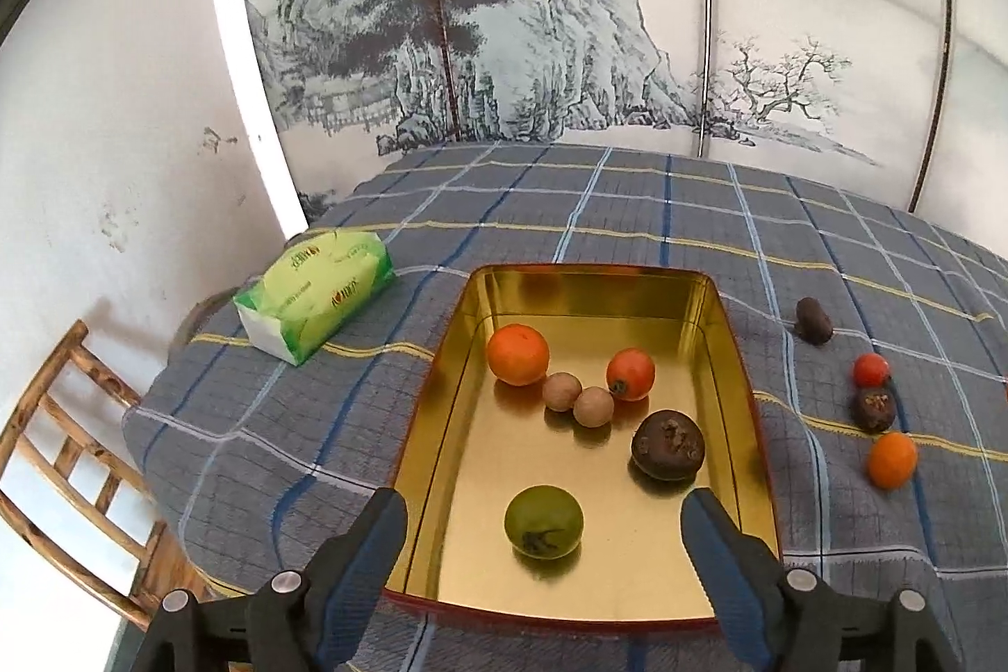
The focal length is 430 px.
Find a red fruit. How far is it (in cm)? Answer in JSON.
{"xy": [630, 374], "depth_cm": 25.7}
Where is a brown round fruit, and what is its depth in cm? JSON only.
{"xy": [591, 408], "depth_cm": 25.0}
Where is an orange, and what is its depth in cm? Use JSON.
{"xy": [518, 355], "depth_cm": 26.7}
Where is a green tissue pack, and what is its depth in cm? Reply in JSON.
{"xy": [321, 279], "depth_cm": 31.9}
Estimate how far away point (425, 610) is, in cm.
15.3
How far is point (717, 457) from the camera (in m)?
0.24
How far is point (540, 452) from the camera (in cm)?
25.5
